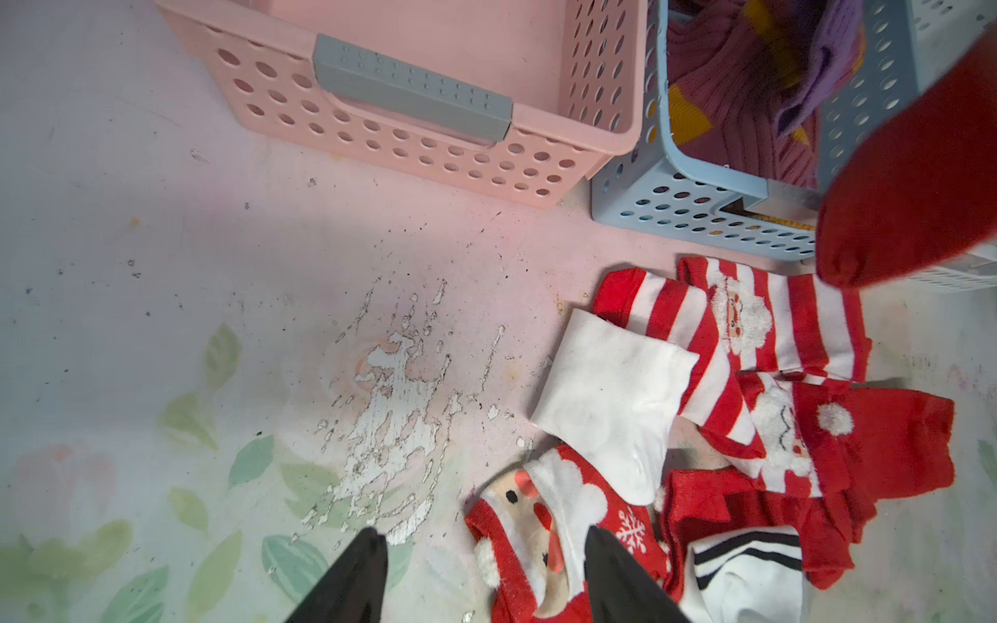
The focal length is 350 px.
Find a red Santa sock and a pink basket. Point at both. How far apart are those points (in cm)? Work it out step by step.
Red Santa sock: pixel (791, 325), depth ~ 27.4 cm
Pink basket: pixel (558, 55), depth ~ 26.2 cm
Offset in the image plane ~ 26.5 cm
Depth offset = 27.4 - 26.2 = 1.2 cm
Total distance = sqrt(offset in the image plane**2 + depth offset**2) = sqrt(26.5**2 + 1.2**2) = 26.5 cm
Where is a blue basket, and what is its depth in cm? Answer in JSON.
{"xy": [662, 193], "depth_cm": 20.7}
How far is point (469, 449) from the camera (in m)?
0.210
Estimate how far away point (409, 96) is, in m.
0.143
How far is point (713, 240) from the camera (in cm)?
26.3
